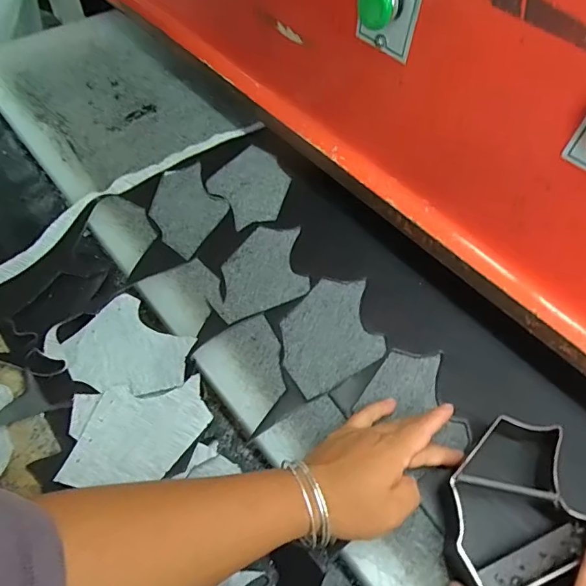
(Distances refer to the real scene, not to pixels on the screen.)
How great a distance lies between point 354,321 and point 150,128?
38.8 cm

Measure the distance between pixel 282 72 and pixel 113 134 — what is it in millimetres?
246

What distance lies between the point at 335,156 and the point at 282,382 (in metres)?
0.26

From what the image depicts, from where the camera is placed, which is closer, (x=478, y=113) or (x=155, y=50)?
(x=478, y=113)

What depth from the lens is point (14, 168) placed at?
0.62 meters

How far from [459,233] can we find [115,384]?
0.37 m

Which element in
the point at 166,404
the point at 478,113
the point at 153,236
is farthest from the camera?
the point at 153,236

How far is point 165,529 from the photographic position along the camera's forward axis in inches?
10.62

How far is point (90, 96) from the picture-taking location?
641 mm

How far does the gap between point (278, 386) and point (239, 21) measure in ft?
1.41

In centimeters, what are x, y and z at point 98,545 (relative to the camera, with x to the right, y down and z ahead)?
(-10.5, 13.6, 24.5)

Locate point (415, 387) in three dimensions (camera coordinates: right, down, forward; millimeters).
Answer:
(119, 92, 441)

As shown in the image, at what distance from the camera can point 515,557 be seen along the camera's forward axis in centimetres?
34.8

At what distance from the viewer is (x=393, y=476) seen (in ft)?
1.11

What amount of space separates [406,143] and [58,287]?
0.41 m

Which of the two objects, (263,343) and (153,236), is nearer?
(263,343)

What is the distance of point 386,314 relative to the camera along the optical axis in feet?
1.58

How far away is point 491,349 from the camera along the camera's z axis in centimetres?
47.3

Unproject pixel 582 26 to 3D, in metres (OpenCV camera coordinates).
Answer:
(0.181, -0.167, 0.284)

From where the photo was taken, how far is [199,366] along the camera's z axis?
0.45m

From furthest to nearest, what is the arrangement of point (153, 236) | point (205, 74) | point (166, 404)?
1. point (205, 74)
2. point (153, 236)
3. point (166, 404)

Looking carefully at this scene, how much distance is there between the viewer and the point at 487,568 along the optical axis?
1.122ft

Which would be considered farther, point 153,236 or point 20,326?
point 153,236
